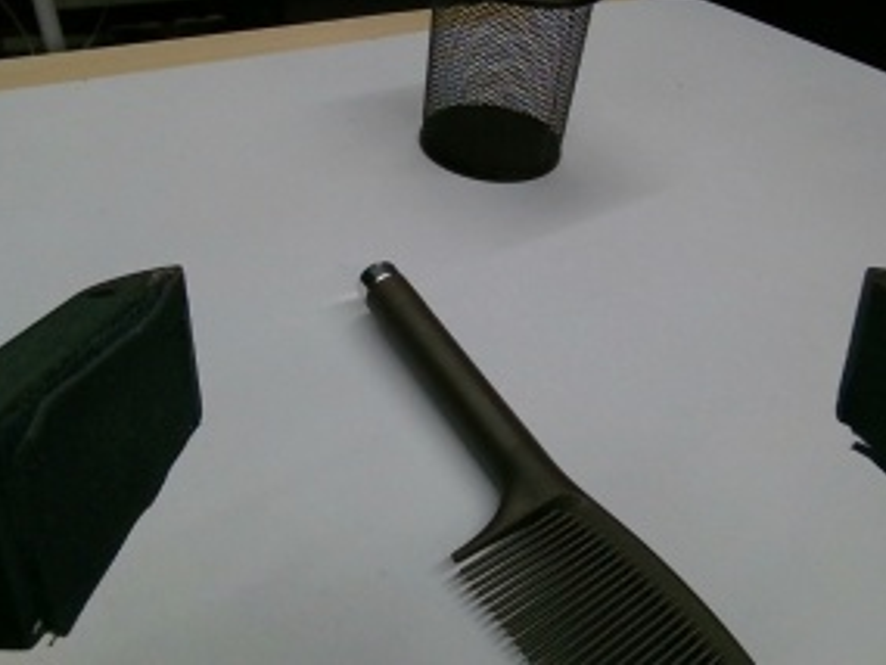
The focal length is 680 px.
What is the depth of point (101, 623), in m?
0.168
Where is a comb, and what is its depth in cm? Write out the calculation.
Location: (517, 480)
Edges: (456, 562), (557, 469)
Size in pixels = √((557 − 456)² + (562 − 469)²) = 137 px
Real size ≈ 4.1 cm
Depth = focal length × real size / size in pixels = 680 × 4.1 / 137 = 20.4 cm
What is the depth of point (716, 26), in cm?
64.2
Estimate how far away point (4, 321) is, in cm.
24.0
